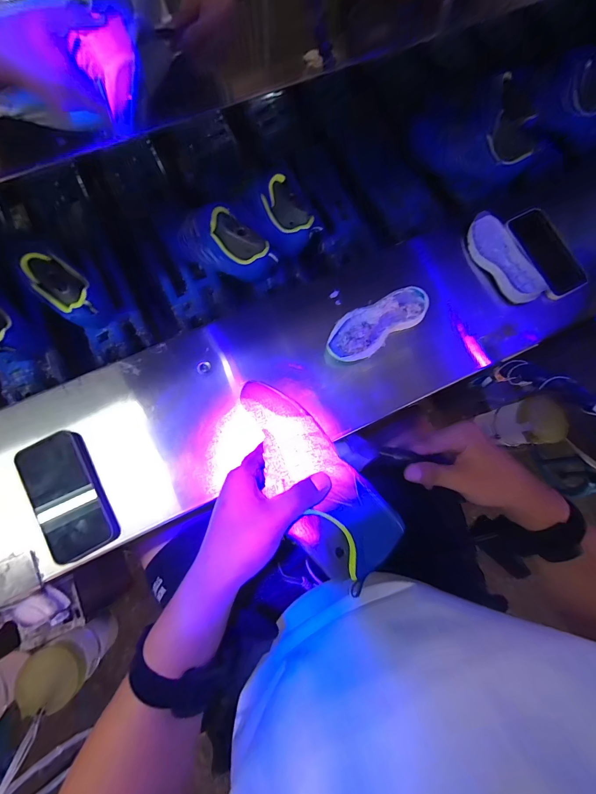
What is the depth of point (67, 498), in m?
0.422
